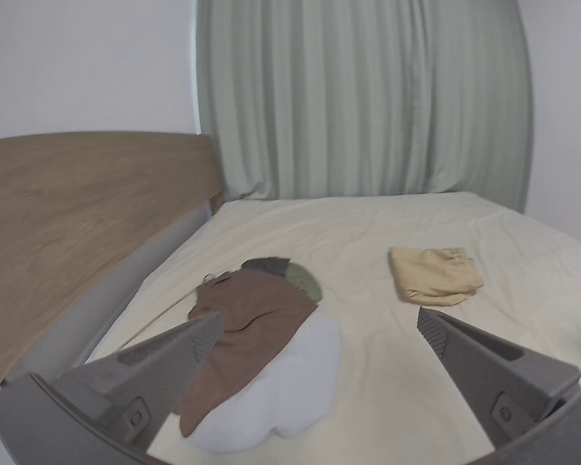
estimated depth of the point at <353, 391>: 30.5cm
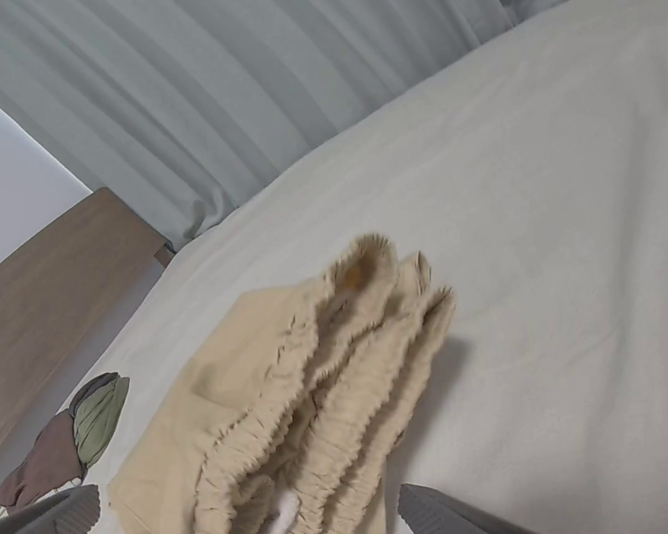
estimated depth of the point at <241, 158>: 115.1cm
